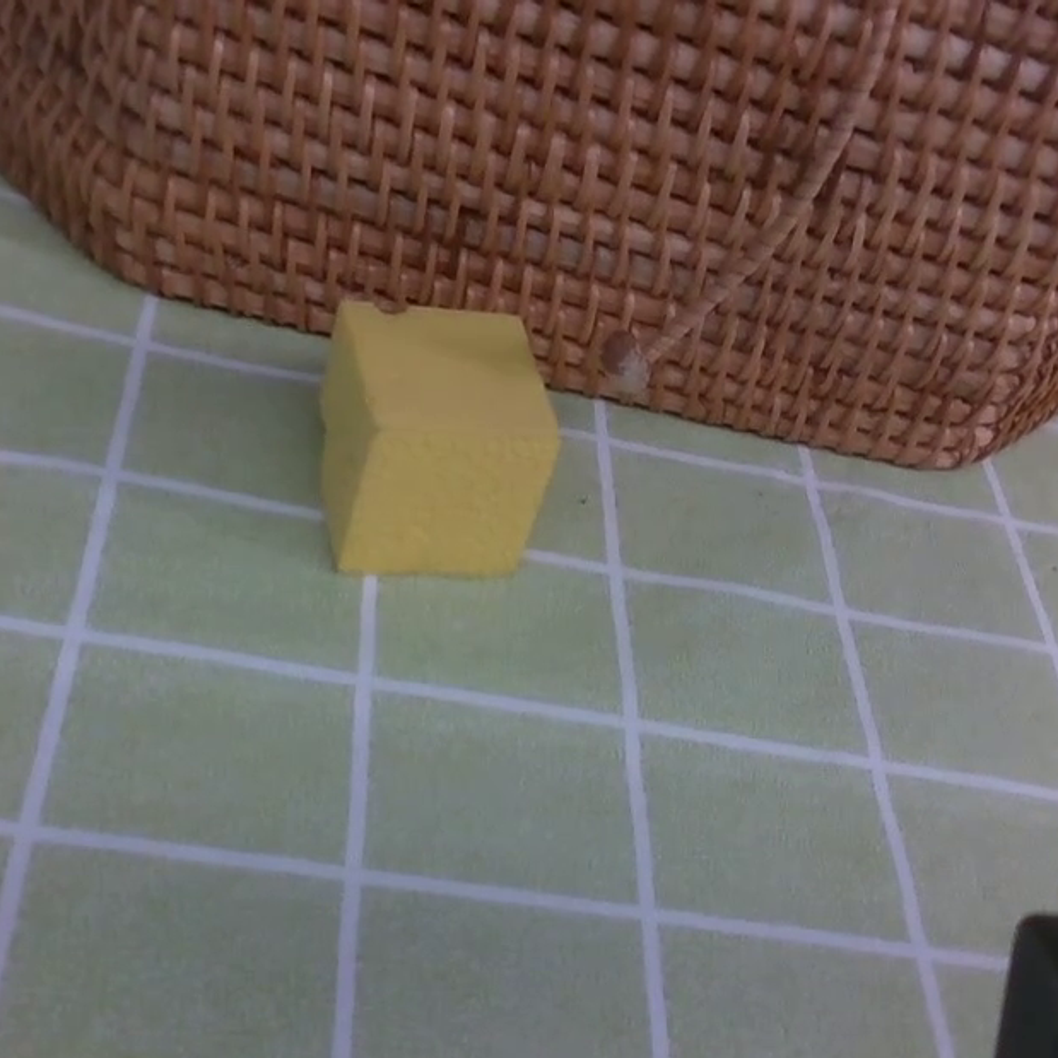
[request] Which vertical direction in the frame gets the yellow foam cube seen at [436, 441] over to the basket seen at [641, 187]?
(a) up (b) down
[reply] (a) up
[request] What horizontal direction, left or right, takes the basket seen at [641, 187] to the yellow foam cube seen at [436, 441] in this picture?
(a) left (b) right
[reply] (a) left
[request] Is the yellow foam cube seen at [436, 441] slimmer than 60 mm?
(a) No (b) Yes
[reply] (b) Yes
